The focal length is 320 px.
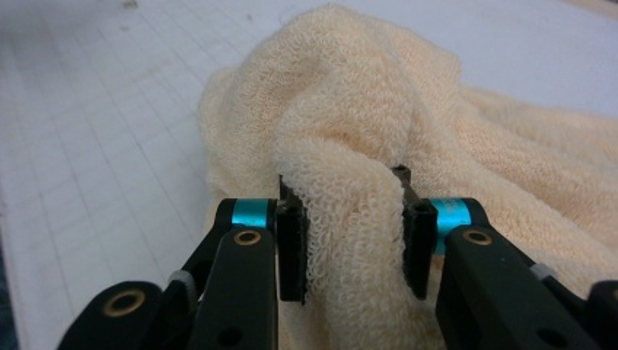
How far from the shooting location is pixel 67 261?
0.188 metres

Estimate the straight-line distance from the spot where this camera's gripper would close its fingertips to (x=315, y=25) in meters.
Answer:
0.064

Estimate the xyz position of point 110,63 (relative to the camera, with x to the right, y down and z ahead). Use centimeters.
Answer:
(-19.4, -10.9, 30.7)

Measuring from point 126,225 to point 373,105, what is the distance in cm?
17.5

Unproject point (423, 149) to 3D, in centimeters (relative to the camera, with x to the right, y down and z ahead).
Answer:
(4.7, -1.0, 13.0)

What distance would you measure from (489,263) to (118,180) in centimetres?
23.3

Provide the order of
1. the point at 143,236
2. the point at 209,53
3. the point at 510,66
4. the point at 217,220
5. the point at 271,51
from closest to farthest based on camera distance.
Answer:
the point at 217,220 → the point at 271,51 → the point at 143,236 → the point at 510,66 → the point at 209,53

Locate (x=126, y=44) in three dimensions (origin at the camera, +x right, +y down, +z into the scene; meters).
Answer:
(-0.189, -0.135, 0.325)

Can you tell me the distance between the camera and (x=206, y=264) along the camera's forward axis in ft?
0.233

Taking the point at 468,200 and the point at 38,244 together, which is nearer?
the point at 468,200

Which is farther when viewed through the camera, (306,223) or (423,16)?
(423,16)

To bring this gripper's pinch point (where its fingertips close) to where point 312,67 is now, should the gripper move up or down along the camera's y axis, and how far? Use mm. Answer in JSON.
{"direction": "up", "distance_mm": 47}

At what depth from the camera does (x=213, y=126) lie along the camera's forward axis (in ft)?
0.548

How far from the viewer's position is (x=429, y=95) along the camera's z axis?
0.163 meters

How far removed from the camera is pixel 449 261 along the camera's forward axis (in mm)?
69

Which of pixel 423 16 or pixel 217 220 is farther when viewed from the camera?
pixel 423 16

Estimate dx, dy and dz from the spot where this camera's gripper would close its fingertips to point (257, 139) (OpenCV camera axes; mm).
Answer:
(-32, -22, 28)

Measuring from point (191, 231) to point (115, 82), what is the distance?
0.184 m

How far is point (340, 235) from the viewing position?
0.284 feet

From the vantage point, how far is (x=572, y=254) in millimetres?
112

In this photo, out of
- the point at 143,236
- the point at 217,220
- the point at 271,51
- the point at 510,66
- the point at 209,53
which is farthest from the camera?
the point at 209,53

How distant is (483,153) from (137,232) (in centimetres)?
20.6

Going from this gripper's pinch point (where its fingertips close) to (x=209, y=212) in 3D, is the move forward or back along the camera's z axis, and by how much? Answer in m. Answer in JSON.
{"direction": "forward", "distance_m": 0.081}

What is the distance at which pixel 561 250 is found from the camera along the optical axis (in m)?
0.112

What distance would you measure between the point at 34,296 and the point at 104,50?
25.0 cm

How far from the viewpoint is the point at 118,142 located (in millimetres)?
243
